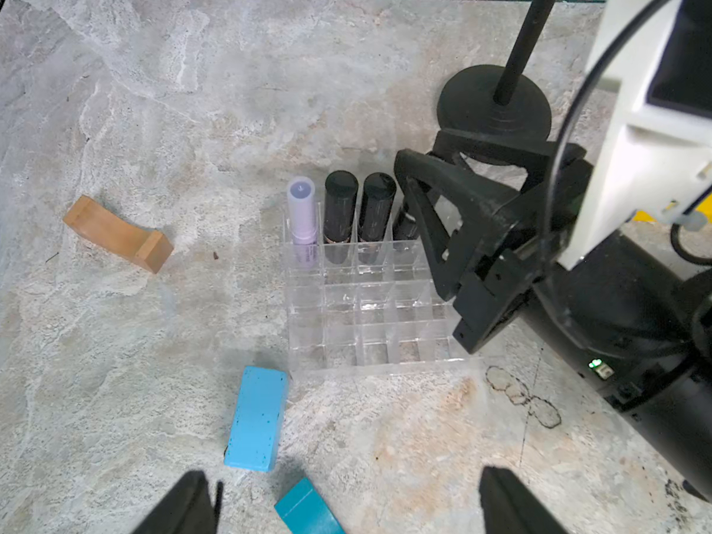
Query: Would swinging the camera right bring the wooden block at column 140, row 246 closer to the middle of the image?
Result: no
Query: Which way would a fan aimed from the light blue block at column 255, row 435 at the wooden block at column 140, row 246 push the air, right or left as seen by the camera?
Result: left
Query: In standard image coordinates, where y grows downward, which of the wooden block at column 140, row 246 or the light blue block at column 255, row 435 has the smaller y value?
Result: the wooden block
